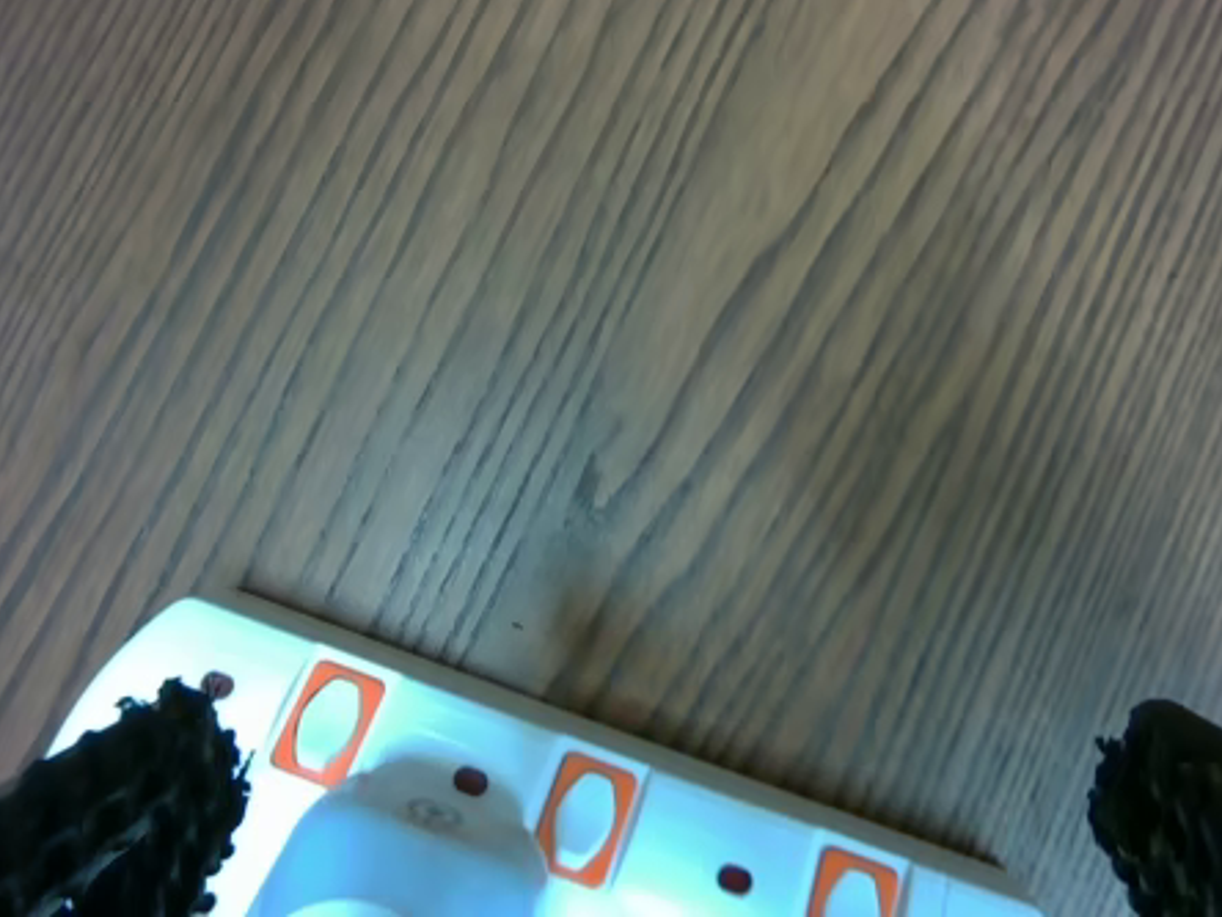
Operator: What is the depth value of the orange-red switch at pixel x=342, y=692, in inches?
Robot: 7.1
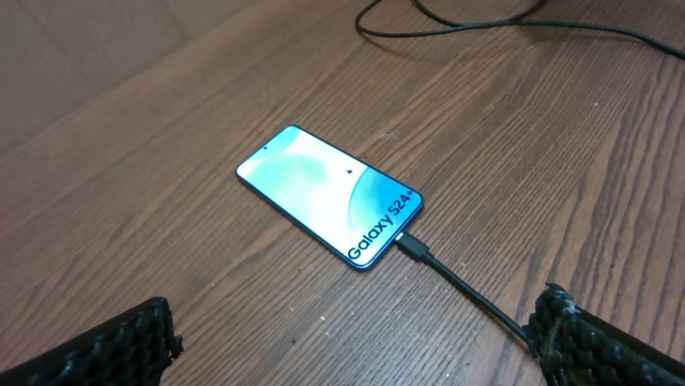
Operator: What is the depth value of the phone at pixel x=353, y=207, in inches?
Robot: 10.3
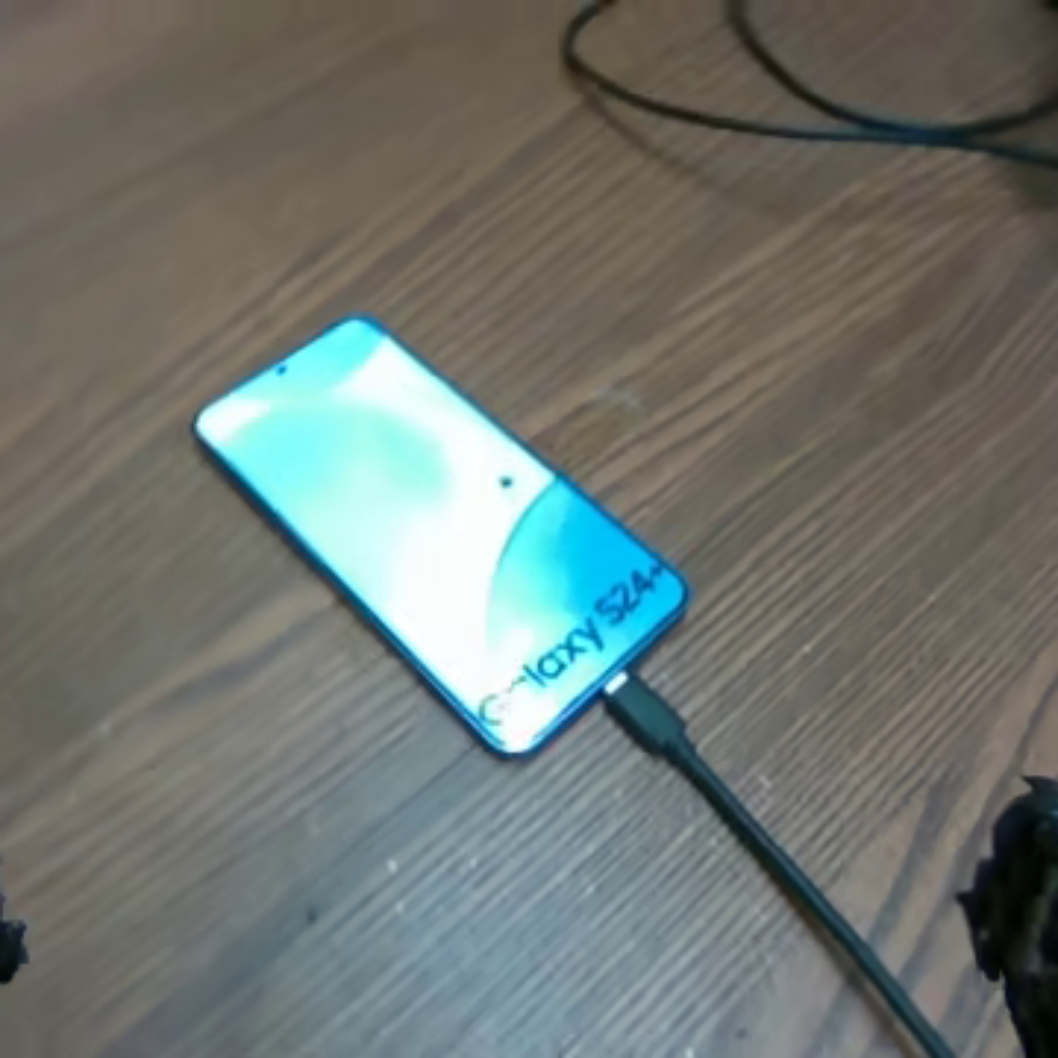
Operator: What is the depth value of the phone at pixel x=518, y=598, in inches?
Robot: 10.7
